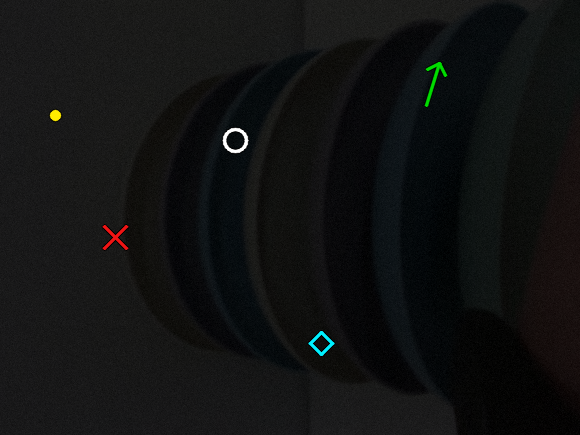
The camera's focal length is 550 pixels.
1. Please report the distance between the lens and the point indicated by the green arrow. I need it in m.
0.220 metres.
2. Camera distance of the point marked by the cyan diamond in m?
0.283 metres.
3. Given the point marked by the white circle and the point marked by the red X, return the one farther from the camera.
The point marked by the red X.
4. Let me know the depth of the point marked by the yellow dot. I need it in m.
0.336 metres.
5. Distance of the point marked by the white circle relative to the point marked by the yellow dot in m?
0.123 metres.
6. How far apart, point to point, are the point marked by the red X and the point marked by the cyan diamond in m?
0.160 metres.
